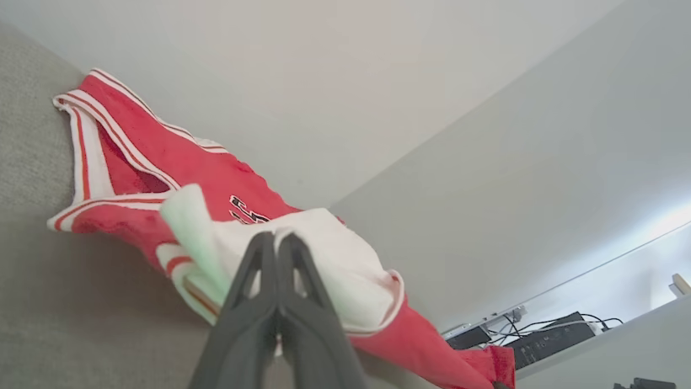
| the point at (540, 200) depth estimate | 93.3 cm |
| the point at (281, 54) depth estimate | 56.1 cm |
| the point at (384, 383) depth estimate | 42.3 cm |
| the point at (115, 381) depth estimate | 18.4 cm |
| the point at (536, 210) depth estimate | 93.8 cm |
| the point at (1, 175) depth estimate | 18.8 cm |
